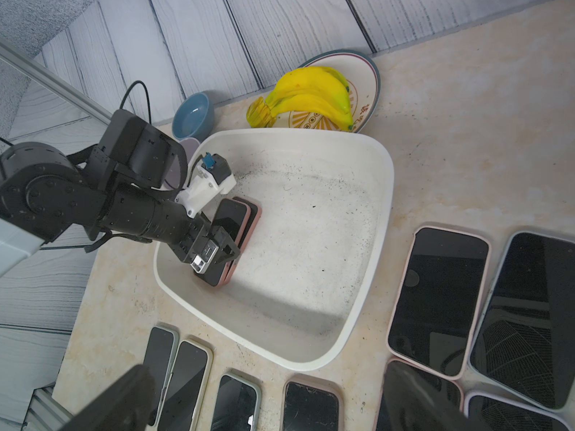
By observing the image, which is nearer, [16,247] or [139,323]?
[16,247]

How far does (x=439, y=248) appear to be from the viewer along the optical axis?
0.301 m

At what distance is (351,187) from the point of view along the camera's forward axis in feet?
1.234

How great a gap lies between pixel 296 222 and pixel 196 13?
16.21 inches

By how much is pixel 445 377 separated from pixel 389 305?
0.264ft

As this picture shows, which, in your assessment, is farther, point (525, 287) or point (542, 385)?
point (525, 287)

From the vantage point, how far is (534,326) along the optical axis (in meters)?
0.248

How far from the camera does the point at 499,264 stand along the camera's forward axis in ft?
0.907

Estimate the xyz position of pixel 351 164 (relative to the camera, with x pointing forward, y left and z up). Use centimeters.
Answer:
(35.6, -8.9, 6.6)

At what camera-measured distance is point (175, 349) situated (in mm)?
420

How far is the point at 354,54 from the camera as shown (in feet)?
1.426

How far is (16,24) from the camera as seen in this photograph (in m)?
0.553

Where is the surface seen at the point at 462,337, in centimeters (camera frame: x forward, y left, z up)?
(26.4, -18.2, -11.9)

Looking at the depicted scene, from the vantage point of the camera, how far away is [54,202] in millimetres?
199

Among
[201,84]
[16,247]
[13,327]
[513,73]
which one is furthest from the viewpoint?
[13,327]

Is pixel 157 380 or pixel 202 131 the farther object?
pixel 202 131

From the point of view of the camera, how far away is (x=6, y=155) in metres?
0.189

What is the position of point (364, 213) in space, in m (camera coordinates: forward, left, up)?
(0.356, -0.108, 0.001)

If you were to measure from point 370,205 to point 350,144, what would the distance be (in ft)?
0.283

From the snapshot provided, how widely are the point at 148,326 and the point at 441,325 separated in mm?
505

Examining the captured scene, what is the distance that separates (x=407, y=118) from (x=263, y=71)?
0.312 meters

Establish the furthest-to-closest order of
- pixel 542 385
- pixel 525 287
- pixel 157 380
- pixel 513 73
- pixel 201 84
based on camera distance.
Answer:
pixel 201 84 → pixel 157 380 → pixel 513 73 → pixel 525 287 → pixel 542 385

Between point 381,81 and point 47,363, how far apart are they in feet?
3.161
